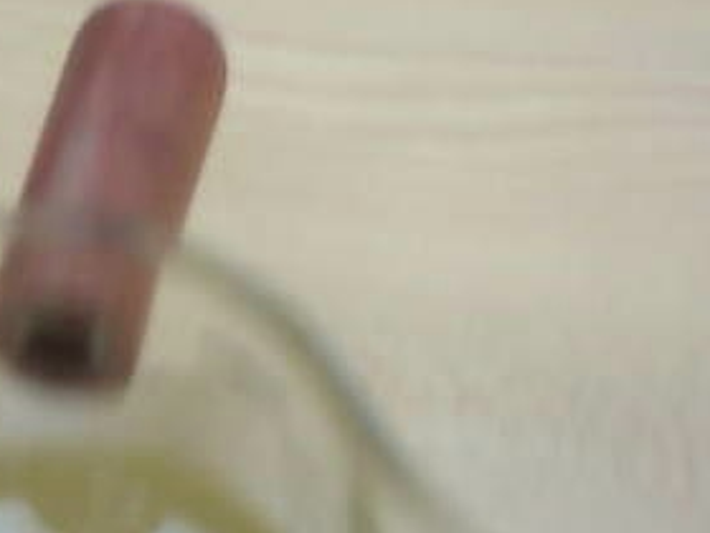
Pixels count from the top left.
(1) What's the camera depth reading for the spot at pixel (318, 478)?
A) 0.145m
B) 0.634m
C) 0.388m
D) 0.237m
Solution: A) 0.145m
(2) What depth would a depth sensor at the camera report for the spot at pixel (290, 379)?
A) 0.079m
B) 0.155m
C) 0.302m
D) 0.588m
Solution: B) 0.155m
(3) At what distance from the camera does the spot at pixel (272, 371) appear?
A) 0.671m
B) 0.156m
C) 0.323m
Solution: B) 0.156m
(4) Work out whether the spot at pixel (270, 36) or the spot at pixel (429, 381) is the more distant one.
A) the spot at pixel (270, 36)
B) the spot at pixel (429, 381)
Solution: A) the spot at pixel (270, 36)
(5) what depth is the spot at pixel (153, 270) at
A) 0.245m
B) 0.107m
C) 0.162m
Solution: C) 0.162m
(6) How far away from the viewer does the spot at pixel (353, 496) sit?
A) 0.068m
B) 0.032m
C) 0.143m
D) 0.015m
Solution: C) 0.143m
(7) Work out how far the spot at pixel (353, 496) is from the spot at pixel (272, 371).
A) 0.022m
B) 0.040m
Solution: A) 0.022m
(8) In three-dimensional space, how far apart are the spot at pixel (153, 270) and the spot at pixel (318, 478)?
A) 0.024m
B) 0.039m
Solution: B) 0.039m
